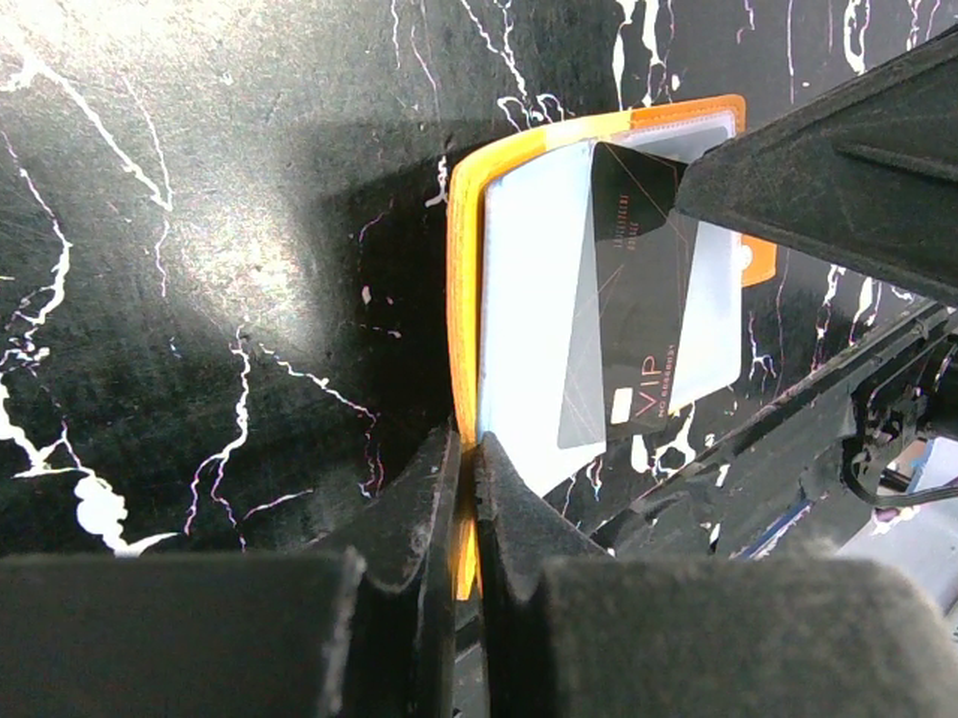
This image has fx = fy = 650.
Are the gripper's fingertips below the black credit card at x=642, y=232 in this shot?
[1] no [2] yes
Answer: 2
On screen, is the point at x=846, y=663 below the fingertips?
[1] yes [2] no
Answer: 1
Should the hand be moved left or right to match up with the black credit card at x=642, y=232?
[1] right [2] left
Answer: 1
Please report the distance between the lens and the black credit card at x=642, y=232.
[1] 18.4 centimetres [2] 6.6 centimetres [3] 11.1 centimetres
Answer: 1
